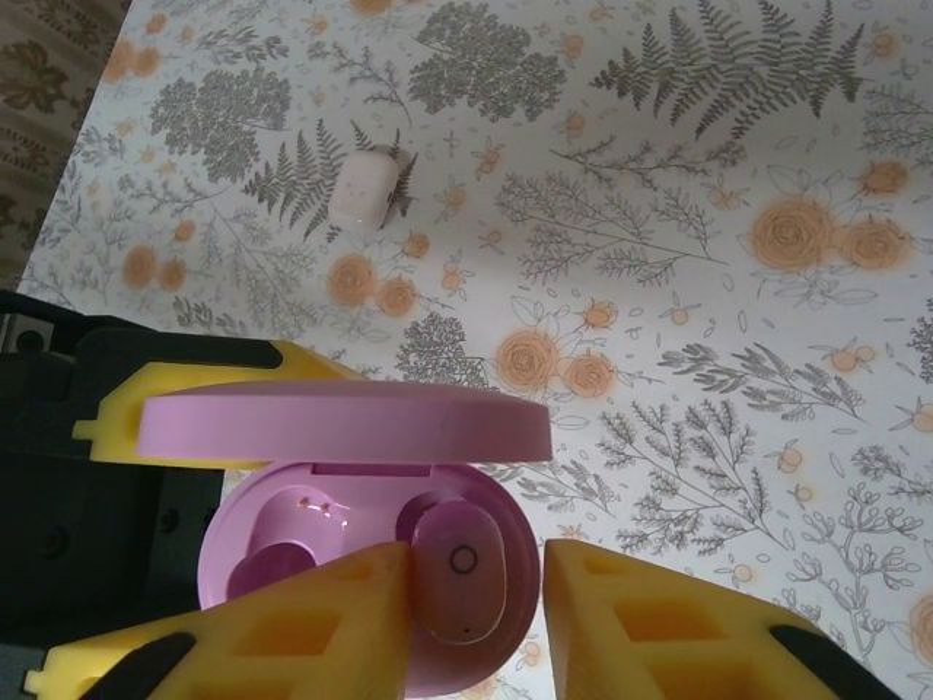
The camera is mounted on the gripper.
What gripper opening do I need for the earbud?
1.5 cm
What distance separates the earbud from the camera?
9.1 cm
